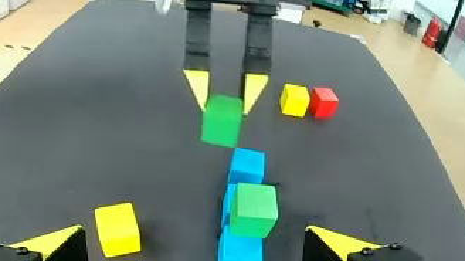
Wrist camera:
**Question:** What's the green cube at (255, 207)'s width?
**Answer:** 3.3 cm

